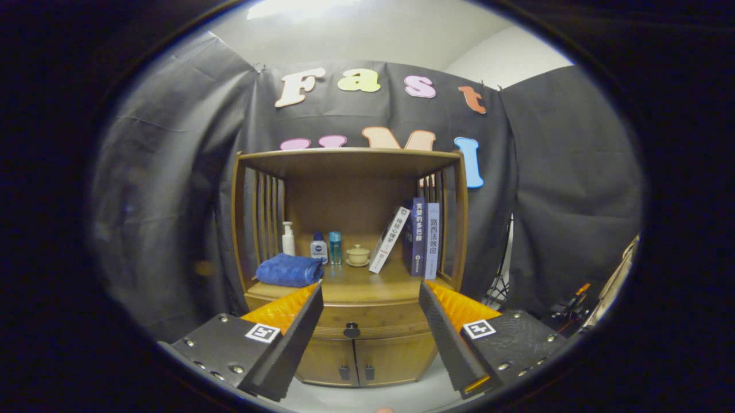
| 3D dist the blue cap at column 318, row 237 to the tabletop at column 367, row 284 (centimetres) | 27.8 |
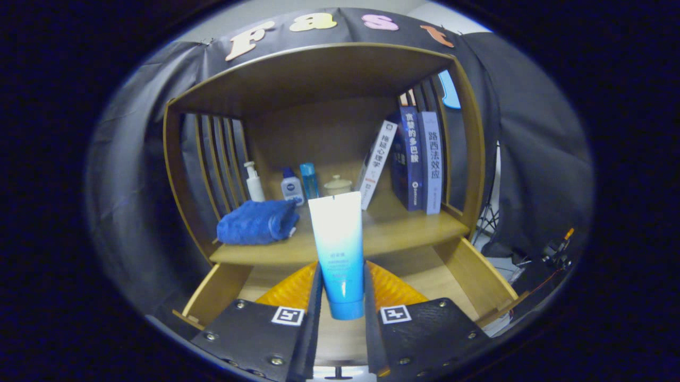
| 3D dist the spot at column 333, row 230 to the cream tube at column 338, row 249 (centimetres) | 1.6 |
